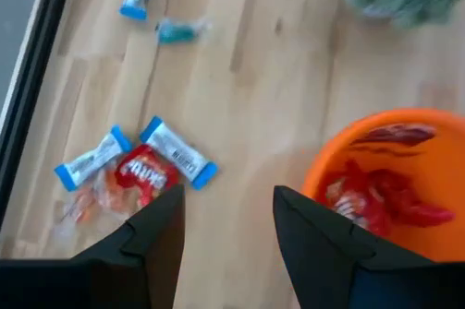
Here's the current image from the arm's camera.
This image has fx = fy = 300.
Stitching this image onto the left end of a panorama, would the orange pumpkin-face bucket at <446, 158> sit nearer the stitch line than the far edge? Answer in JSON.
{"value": "yes"}
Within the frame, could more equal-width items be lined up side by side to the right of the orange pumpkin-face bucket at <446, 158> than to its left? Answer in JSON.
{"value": "no"}
